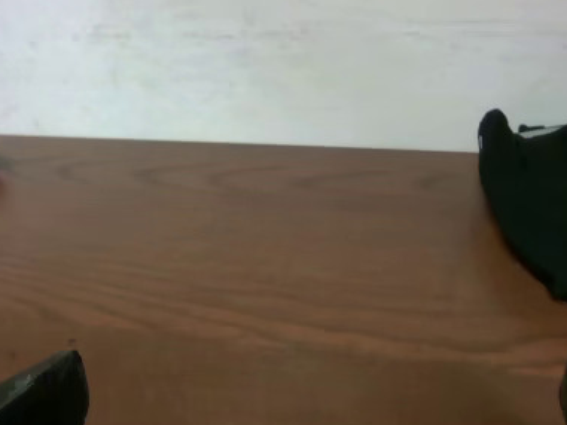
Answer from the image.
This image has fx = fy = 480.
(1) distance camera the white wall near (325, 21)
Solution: Around 0.548 meters.
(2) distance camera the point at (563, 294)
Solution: Around 0.339 meters.
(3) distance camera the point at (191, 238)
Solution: Around 0.464 meters.
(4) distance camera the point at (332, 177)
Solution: Around 0.551 meters.
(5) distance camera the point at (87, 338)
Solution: Around 0.359 meters.
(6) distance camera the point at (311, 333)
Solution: Around 0.343 meters.
